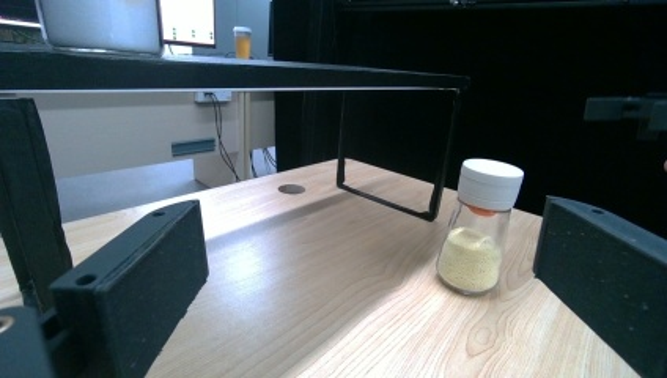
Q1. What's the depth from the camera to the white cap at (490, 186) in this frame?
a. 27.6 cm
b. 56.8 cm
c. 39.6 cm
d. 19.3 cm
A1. c. 39.6 cm

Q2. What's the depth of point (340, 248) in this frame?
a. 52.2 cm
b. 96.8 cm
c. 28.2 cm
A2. a. 52.2 cm

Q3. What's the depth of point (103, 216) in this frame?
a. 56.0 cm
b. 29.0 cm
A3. a. 56.0 cm

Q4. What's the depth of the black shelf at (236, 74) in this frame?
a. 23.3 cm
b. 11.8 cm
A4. a. 23.3 cm

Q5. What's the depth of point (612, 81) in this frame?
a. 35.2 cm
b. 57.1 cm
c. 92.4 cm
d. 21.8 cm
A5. c. 92.4 cm

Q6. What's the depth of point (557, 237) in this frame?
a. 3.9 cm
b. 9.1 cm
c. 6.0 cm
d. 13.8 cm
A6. b. 9.1 cm

